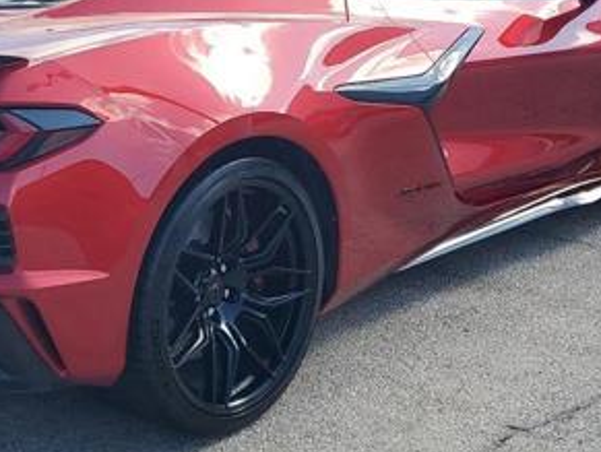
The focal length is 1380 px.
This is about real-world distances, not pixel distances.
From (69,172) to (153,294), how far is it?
15.7 inches

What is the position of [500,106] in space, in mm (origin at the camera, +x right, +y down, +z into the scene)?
(642, -388, 4524)

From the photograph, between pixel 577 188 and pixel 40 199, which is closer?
pixel 40 199

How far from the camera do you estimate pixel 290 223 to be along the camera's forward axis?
3705 millimetres

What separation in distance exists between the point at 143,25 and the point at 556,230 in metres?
2.46

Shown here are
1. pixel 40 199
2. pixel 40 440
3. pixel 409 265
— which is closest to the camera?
pixel 40 199

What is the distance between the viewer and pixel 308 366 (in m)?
4.19

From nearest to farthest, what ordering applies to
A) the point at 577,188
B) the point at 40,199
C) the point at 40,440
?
the point at 40,199, the point at 40,440, the point at 577,188

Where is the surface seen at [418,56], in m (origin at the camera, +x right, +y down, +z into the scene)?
(0.35, -0.51, 4.17)

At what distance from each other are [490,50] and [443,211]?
21.7 inches

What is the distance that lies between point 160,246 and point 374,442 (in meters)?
0.85

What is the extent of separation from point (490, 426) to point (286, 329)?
0.61m

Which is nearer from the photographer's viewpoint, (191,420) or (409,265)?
(191,420)

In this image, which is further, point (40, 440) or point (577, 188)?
point (577, 188)

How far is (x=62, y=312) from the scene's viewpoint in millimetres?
3112

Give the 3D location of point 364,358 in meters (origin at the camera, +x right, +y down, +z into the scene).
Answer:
(0.19, 0.40, 4.26)

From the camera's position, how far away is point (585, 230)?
5.48m

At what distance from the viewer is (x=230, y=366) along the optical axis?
11.9ft

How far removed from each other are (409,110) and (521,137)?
72 cm

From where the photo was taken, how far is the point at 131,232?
3206mm

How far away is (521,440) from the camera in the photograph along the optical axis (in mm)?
3741

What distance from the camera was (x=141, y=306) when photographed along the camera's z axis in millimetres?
3292

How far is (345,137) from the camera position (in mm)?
3828
